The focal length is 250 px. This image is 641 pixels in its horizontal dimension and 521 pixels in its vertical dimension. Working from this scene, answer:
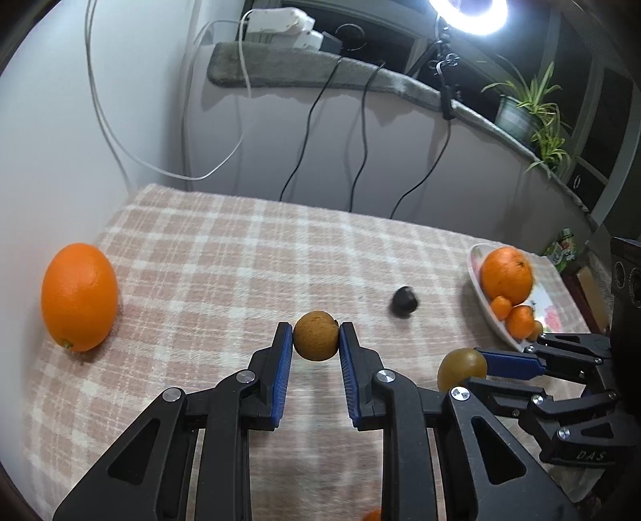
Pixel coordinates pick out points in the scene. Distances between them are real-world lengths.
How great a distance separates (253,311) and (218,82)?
36.0 centimetres

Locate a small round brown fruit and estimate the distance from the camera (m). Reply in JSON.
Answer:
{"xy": [316, 336], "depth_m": 0.119}

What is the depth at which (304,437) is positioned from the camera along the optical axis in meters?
0.119

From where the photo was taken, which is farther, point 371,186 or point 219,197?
point 371,186

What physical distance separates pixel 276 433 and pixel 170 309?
11.3cm

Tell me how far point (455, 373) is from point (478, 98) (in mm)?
731

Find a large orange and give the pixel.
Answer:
[79, 296]

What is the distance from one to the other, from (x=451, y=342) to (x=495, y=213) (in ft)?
1.773

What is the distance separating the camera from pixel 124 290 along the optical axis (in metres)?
0.154

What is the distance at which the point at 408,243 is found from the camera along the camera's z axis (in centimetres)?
28.1

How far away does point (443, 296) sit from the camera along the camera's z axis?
23.0 centimetres

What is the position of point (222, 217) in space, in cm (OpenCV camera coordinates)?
(-9.6, -5.2, 23.9)

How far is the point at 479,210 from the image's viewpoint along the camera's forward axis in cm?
52.0

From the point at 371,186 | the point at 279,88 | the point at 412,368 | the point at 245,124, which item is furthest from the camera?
the point at 371,186

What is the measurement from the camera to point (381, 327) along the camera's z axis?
0.188 metres

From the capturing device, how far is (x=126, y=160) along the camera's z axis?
0.210 meters

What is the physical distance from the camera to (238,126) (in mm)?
361

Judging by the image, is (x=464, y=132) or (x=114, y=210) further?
(x=464, y=132)

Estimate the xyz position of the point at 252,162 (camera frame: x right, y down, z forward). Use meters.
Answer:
(-0.116, -0.192, 0.416)

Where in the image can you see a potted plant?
[525, 112]
